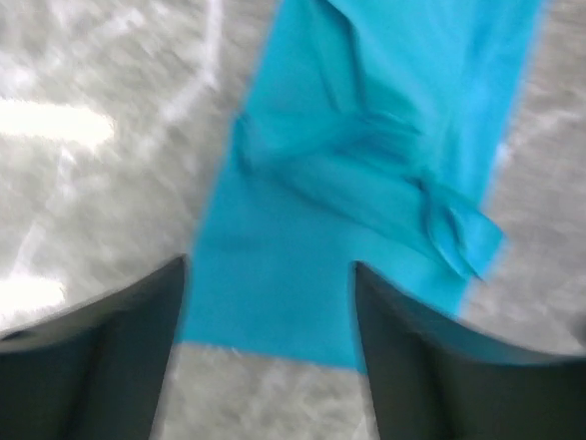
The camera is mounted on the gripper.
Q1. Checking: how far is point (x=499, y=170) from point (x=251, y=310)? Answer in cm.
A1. 25.1 cm

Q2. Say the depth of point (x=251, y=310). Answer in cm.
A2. 27.1 cm

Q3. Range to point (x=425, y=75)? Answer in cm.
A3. 28.7 cm

